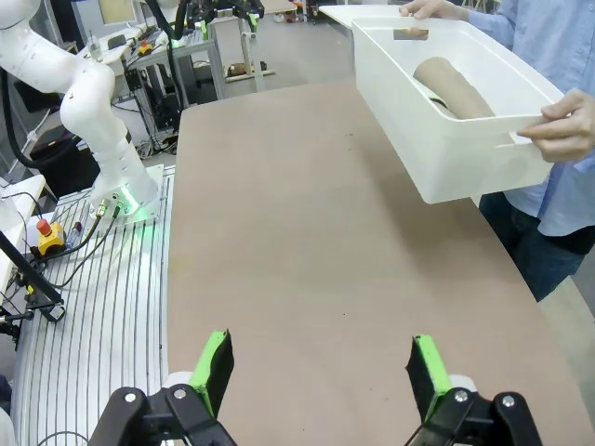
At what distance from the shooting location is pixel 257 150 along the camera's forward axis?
76.9 centimetres

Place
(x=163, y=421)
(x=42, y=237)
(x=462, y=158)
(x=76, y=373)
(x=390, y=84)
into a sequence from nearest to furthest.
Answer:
(x=163, y=421), (x=462, y=158), (x=390, y=84), (x=76, y=373), (x=42, y=237)

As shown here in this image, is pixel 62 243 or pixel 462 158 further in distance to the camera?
pixel 62 243

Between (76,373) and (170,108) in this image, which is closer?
(76,373)

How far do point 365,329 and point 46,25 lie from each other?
4.966 meters

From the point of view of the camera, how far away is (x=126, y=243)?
0.796m

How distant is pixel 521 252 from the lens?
2.073 feet

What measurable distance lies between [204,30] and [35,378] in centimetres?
241.1

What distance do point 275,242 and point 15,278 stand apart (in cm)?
78.7

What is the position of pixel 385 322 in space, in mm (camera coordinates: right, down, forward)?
(130, 132, 473)

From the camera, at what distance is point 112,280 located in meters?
0.725

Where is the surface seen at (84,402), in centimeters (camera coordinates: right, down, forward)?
(-44.4, 35.1, 53.0)

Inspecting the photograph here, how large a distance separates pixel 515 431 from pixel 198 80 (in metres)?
3.085

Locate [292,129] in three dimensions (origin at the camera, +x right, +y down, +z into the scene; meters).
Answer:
(-0.014, -0.265, 0.817)

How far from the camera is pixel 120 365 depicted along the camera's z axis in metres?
0.586

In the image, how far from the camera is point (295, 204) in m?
0.642

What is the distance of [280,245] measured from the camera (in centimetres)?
58.1

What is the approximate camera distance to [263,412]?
0.401 m

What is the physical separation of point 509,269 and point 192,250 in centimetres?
57.2

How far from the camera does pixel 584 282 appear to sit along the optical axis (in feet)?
4.556

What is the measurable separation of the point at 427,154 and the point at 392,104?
0.108 m

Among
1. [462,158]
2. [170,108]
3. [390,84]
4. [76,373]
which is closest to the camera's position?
[462,158]
